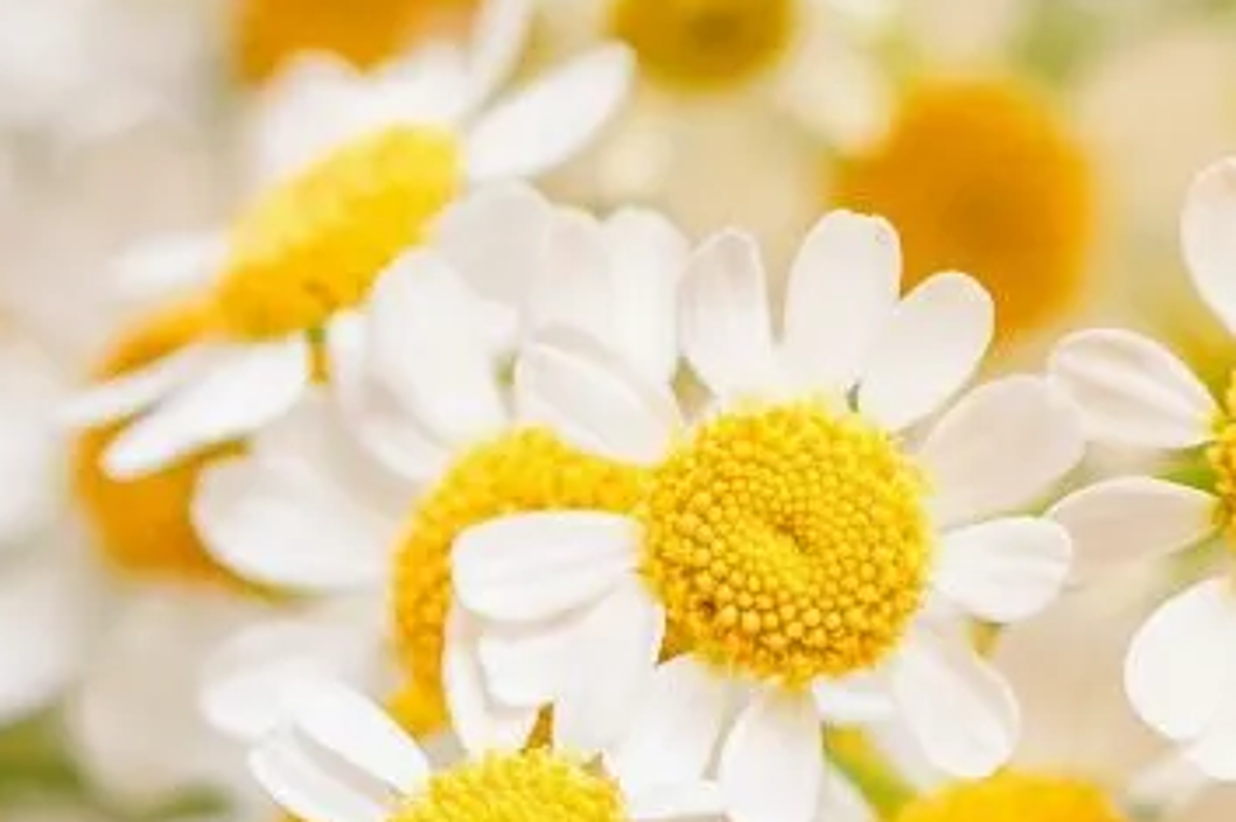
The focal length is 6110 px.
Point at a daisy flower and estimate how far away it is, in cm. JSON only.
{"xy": [789, 529], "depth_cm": 17.1}
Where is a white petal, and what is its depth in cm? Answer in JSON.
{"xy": [838, 299], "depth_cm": 17.1}
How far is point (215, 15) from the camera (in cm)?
22.2
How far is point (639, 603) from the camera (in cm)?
17.1
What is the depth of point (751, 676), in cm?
17.0
